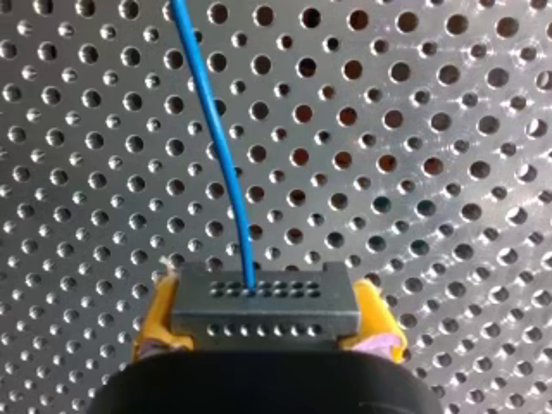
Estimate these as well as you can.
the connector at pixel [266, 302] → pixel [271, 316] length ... 4 mm
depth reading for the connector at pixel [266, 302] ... 112 mm
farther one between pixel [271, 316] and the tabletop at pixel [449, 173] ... the tabletop at pixel [449, 173]
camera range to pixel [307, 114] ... 241 mm
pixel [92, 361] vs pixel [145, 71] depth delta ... 59 mm
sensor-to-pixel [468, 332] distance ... 264 mm
